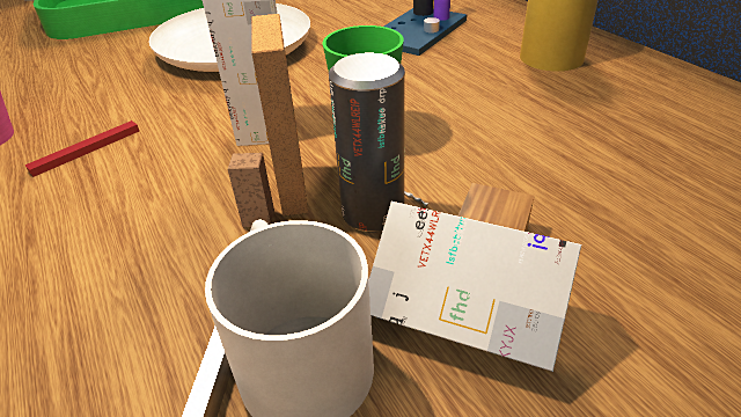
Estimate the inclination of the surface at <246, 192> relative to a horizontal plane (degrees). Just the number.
90
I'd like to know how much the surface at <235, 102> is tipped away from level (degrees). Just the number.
90
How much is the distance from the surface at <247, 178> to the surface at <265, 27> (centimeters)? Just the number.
11
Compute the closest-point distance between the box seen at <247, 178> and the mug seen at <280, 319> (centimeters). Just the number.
7
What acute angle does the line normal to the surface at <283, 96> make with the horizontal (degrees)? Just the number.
0
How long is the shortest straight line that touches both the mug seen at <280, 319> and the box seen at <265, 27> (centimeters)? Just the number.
8
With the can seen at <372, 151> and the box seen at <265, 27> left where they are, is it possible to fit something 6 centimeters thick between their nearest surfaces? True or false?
false
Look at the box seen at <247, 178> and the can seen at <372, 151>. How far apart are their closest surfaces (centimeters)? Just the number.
6
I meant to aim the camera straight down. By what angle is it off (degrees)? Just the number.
50
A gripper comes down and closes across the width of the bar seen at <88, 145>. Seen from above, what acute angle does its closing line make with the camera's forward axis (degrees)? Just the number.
46
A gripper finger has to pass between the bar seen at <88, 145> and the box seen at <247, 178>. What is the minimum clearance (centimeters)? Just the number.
20
